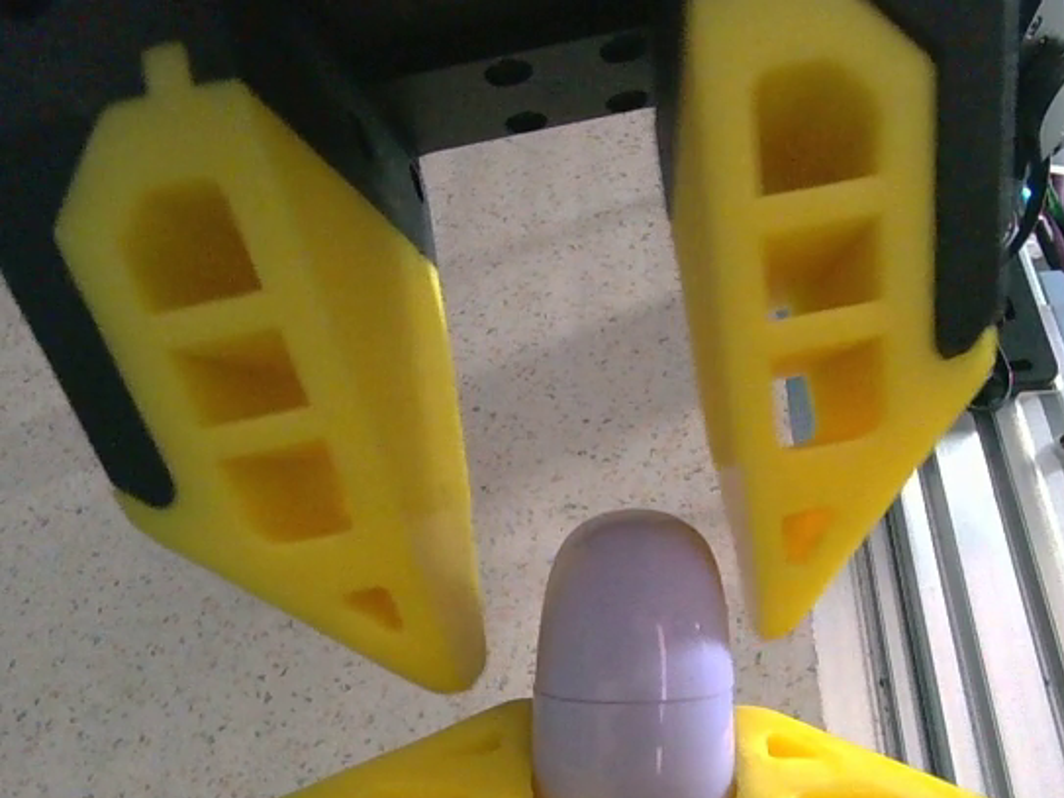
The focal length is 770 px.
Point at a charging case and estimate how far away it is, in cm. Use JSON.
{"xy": [631, 767], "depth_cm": 6.5}
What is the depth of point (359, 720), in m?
0.309
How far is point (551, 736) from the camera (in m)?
0.068
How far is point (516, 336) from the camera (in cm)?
40.3
